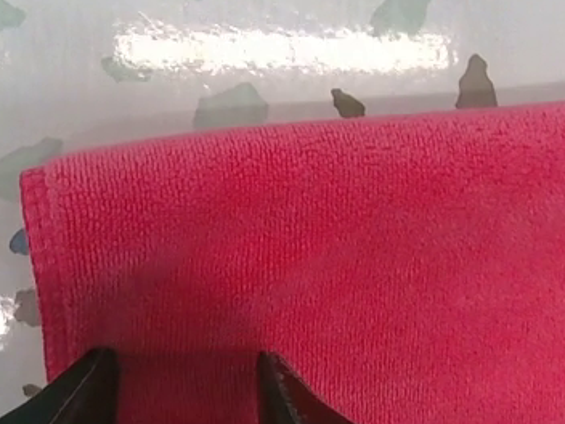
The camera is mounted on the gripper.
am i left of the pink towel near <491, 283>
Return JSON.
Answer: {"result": true}
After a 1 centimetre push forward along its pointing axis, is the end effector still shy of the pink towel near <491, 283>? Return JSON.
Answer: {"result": true}
